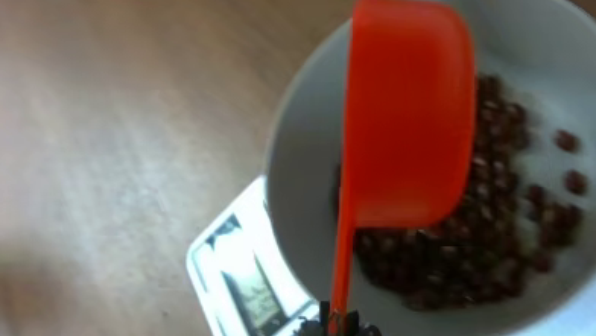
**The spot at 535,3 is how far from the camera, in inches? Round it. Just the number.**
6

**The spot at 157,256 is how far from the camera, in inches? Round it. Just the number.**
12

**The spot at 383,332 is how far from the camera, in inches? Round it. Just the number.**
6

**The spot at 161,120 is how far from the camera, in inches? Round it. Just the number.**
14

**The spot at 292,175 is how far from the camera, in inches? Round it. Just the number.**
7

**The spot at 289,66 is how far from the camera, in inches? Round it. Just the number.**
12

